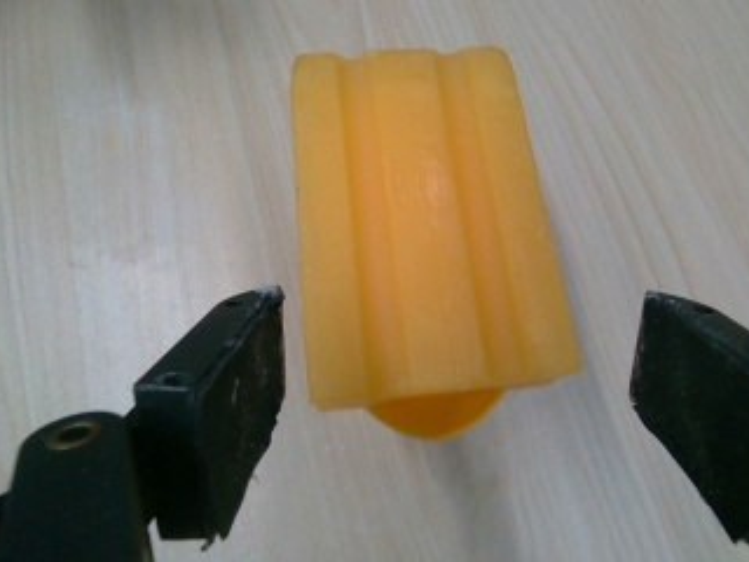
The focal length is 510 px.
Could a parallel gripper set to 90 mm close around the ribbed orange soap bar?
yep
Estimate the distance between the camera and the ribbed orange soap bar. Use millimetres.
134 mm
